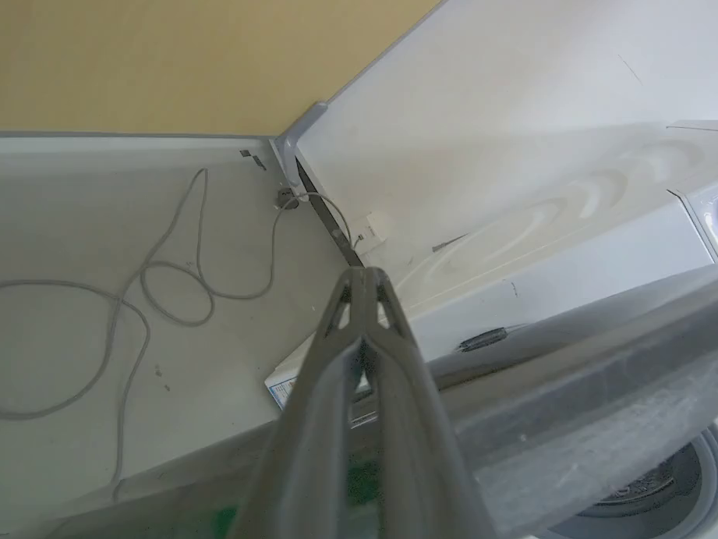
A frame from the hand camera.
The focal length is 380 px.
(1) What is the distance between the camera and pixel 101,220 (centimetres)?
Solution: 69.8
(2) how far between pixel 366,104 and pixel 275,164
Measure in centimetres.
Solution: 32.3
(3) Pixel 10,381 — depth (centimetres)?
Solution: 51.2
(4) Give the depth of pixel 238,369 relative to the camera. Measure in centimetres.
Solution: 77.3
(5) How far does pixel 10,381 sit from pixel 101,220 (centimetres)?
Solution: 30.3
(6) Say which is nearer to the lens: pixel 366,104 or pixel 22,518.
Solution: pixel 22,518
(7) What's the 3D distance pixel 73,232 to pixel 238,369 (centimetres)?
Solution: 38.0
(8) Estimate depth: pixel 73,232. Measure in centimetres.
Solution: 65.3
